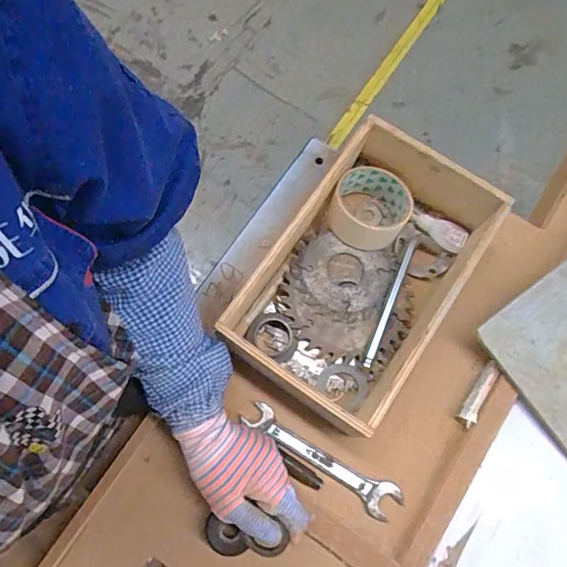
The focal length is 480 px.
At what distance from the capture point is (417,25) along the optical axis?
1.66 meters

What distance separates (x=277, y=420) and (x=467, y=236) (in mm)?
297

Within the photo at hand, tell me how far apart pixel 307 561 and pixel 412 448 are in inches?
6.02

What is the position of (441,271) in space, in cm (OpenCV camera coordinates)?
(17.7, -1.3, 54.8)

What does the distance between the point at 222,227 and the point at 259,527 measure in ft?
3.30

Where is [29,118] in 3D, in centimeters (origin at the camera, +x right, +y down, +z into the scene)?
(-11.9, -7.8, 22.0)

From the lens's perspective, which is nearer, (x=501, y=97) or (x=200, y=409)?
(x=200, y=409)

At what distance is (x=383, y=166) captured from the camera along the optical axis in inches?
21.52

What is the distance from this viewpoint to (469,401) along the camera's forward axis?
0.50 m

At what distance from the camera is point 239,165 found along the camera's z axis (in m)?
1.48

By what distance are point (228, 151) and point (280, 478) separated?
122.0 cm

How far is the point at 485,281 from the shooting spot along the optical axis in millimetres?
536

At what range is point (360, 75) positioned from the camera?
1437 mm

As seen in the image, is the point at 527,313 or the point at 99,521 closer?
the point at 99,521

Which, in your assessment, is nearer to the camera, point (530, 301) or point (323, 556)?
point (323, 556)

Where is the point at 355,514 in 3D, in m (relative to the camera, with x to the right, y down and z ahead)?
(0.070, 0.229, 0.471)

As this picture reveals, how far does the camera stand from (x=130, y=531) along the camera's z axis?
0.46m

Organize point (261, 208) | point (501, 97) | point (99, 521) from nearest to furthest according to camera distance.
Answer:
point (99, 521), point (261, 208), point (501, 97)

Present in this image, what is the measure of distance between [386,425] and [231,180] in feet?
3.63

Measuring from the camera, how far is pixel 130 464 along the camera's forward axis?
0.47 meters

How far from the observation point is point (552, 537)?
1.570 ft

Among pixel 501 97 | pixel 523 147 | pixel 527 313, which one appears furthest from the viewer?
pixel 501 97

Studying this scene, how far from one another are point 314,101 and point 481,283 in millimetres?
1112
